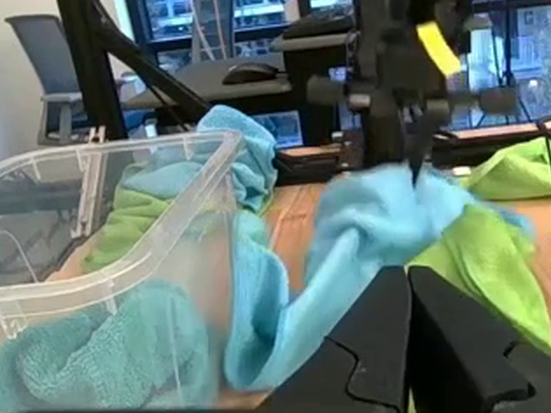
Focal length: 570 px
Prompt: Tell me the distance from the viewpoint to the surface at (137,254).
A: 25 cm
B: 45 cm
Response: A

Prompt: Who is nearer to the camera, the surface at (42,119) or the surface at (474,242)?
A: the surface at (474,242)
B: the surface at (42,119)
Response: A

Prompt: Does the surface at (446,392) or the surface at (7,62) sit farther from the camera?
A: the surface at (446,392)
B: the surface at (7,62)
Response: B

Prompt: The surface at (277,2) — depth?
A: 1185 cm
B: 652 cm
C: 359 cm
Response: C

